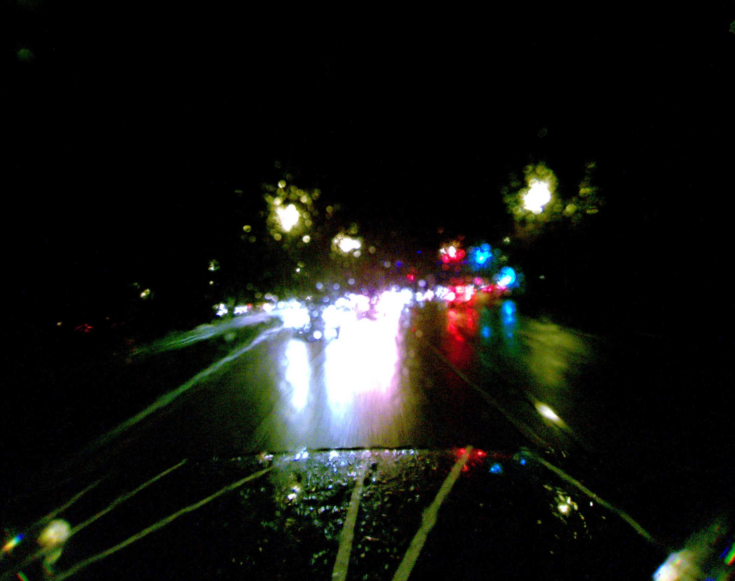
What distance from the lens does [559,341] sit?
28.6 ft

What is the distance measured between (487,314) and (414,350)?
10.6 m

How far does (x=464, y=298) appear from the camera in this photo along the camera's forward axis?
24.5 m

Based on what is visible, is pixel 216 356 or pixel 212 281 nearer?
pixel 216 356

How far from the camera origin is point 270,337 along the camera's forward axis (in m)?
12.0

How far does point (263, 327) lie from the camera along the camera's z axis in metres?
14.9

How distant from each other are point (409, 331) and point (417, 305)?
18313mm

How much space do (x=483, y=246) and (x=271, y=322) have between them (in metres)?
30.4

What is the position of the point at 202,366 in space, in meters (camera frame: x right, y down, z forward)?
(-3.73, 1.72, 6.85)

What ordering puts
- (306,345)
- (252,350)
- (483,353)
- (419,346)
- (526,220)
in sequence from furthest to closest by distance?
(526,220), (306,345), (252,350), (419,346), (483,353)

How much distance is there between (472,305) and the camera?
79.4 ft

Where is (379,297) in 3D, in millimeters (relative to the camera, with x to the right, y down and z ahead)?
(895, 523, 21949)

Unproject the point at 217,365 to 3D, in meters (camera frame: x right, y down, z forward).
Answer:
(-3.44, 1.74, 6.98)

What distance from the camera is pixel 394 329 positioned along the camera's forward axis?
1267 centimetres

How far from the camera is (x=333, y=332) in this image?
447 inches

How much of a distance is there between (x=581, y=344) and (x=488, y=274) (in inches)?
1283

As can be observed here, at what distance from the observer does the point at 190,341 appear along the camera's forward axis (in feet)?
21.4

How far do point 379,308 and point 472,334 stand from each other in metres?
9.54

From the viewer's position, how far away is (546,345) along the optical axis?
807 centimetres

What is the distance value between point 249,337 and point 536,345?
9.57 m

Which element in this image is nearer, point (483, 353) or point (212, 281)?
point (483, 353)

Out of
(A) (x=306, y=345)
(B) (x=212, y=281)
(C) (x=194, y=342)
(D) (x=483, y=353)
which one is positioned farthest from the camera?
(B) (x=212, y=281)

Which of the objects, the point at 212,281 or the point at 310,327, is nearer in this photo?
the point at 310,327
